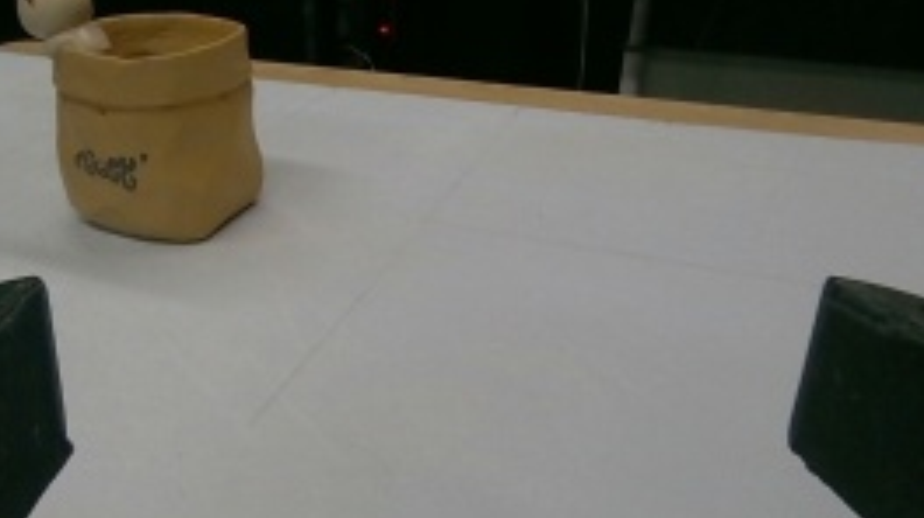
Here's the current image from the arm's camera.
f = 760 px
the small tan pouch broader than 40 mm
A) Yes B) No
A
